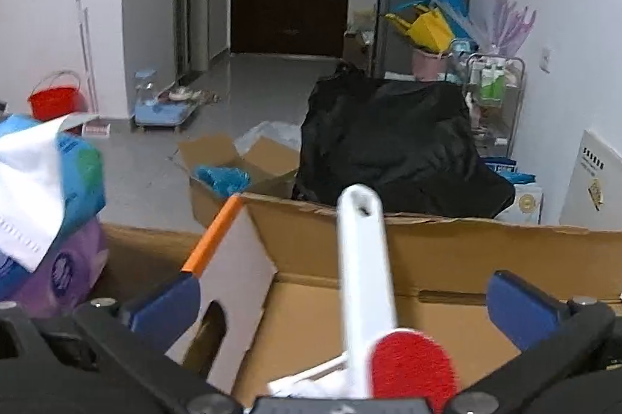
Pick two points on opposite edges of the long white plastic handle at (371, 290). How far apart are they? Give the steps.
Physical span ≈ 2.8 cm
Edge pixels: (341, 292), (392, 289)
Span in the image = √((392 - 341)² + (292 - 289)²) = 51 px
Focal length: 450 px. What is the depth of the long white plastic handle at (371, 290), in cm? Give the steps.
Depth = focal length × physical span / span in the image = 450 × 2.8 / 51 = 24.7 cm
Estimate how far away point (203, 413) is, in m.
0.058
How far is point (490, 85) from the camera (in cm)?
161.4
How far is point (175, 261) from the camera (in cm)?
33.7
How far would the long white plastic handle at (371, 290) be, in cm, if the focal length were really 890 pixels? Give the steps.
Depth = focal length × physical span / span in the image = 890 × 2.8 / 51 = 48.9 cm
